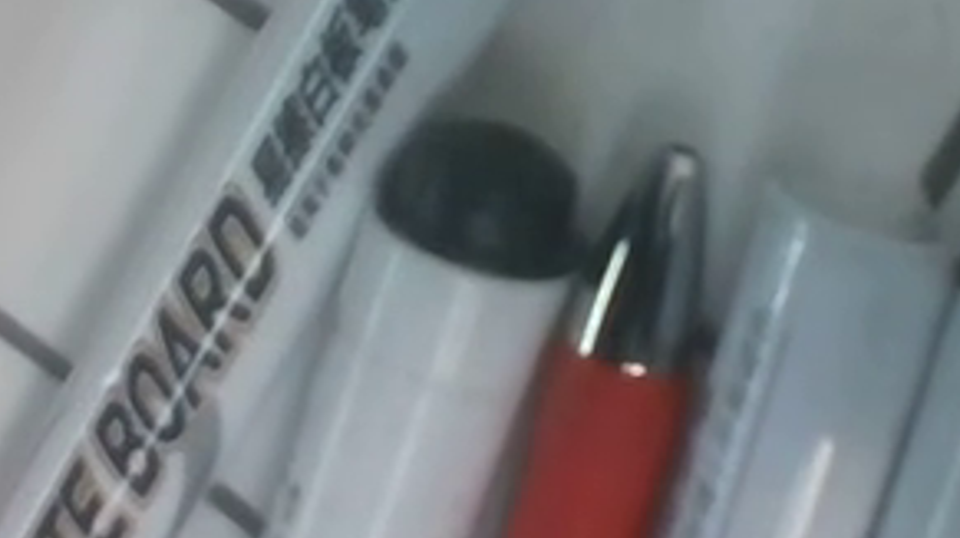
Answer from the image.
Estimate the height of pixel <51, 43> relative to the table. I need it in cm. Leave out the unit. 0
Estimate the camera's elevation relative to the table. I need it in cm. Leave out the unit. 14
